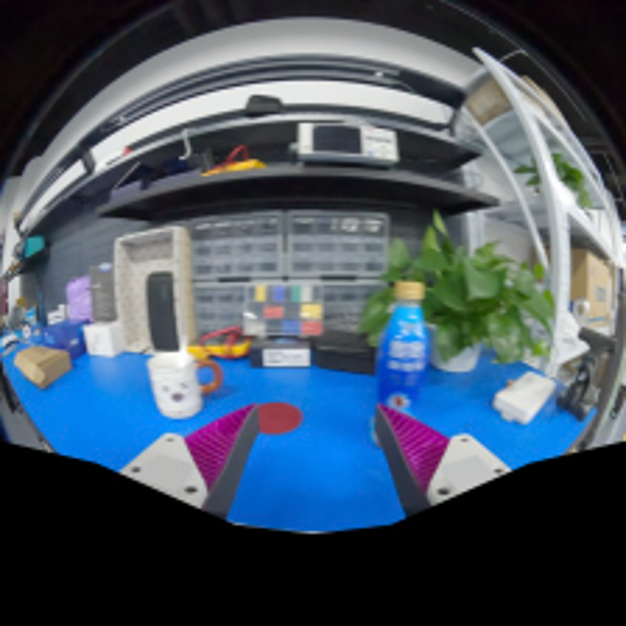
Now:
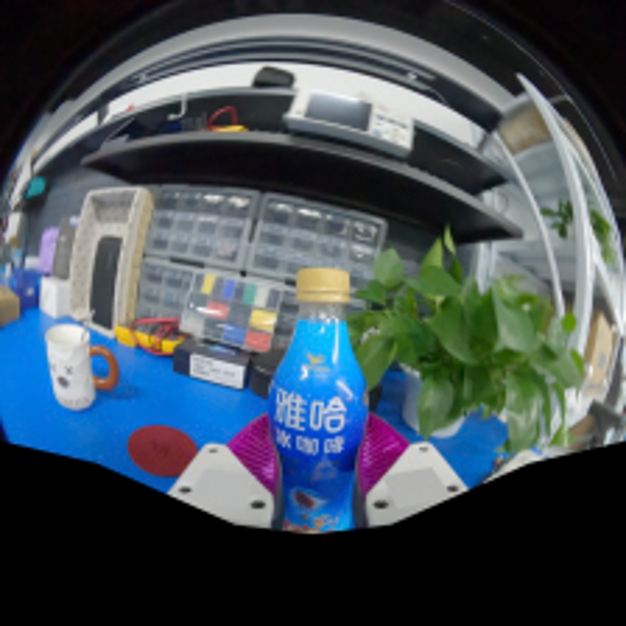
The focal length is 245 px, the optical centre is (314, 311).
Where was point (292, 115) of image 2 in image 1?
[302, 151]
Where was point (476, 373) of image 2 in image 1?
[472, 317]
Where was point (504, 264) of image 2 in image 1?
[492, 223]
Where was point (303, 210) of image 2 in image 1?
[322, 220]
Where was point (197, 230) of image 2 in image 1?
[236, 252]
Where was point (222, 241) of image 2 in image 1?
[261, 257]
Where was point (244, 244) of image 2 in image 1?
[281, 256]
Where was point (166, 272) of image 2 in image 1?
[217, 291]
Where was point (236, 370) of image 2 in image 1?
[302, 353]
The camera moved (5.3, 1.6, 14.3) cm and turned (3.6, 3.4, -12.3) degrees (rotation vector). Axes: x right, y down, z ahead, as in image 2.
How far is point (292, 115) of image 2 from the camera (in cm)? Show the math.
Same point in image 1: (302, 151)
Lens distortion: too large to triangulate
Depth ~ 29.5 cm
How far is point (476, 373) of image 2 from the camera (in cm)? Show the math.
Same point in image 1: (472, 317)
Lens distortion: too large to triangulate
Depth ~ 23.2 cm
